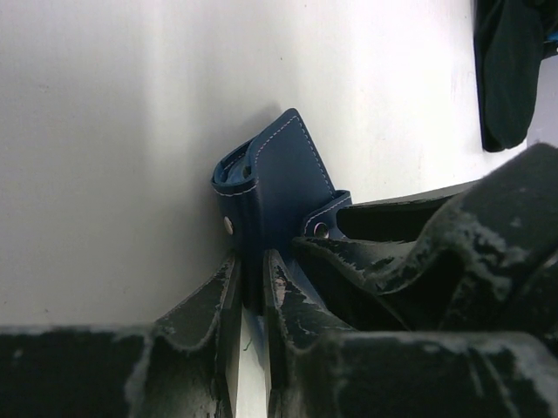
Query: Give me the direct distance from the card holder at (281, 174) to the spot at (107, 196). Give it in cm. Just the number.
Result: 6.4
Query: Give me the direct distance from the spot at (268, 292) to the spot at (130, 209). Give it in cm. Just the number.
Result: 5.1
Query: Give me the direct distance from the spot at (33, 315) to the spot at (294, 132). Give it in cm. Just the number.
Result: 10.8
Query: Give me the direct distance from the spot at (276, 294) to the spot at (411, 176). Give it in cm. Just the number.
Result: 18.3
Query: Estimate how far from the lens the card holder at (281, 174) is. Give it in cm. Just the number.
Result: 14.5
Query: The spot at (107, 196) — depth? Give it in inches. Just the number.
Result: 4.3
